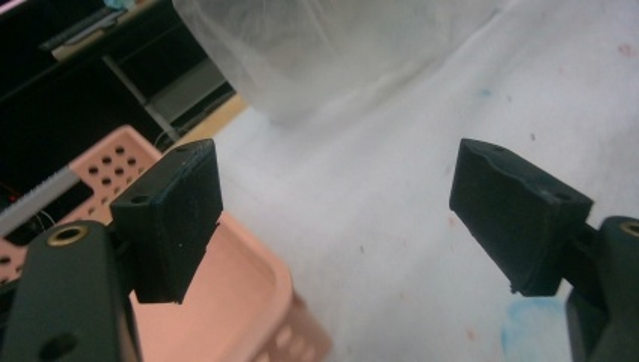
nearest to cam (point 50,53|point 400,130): point 400,130
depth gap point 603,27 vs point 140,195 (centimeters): 21.5
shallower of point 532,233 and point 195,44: point 532,233
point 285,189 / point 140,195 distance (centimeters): 23.0
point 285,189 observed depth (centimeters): 30.3
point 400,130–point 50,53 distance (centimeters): 130.1
